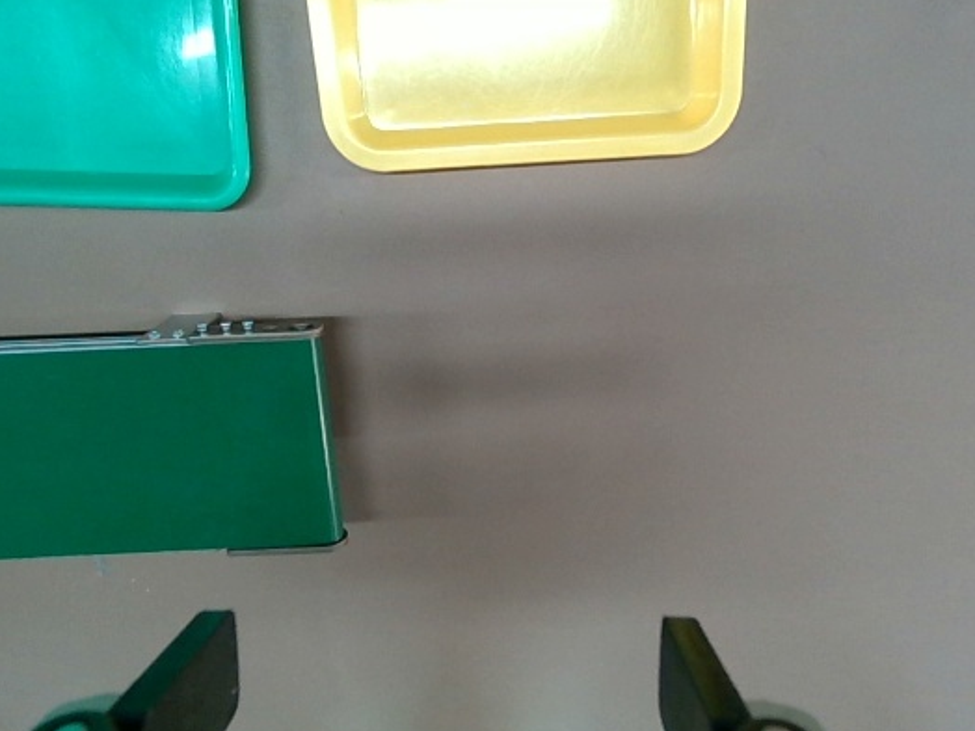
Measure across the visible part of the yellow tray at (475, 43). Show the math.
Actual span ≈ 26.5 cm
Edges: (313, 46), (743, 46)
Span in pixels = 743 − 313 = 430 px
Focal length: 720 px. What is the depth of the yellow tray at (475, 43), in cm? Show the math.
Depth = focal length × actual span ÷ span in pixels = 720 × 26.5 ÷ 430 = 44.4 cm
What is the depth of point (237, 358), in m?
0.46
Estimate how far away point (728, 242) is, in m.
0.51
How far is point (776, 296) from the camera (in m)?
0.53
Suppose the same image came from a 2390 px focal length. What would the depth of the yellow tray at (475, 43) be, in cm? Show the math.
Depth = focal length × actual span ÷ span in pixels = 2390 × 26.5 ÷ 430 = 147.3 cm
